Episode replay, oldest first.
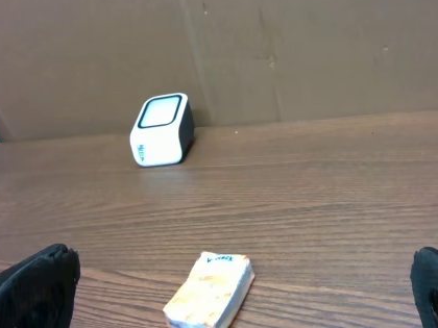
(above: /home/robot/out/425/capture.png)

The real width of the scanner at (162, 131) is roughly 11.6 cm.
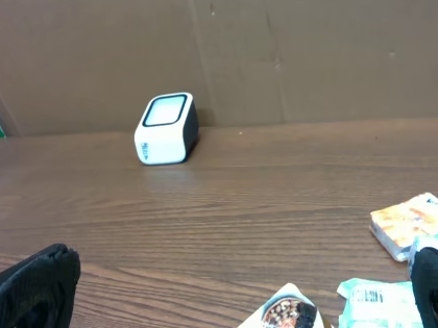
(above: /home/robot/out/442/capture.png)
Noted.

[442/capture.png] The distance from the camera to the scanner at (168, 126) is 57.0 cm.
